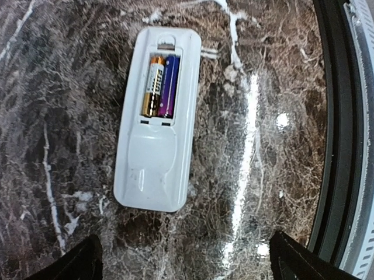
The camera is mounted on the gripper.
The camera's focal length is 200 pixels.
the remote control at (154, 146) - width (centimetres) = 5
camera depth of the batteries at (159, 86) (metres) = 0.13
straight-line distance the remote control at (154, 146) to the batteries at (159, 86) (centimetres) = 4
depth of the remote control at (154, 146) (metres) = 0.12
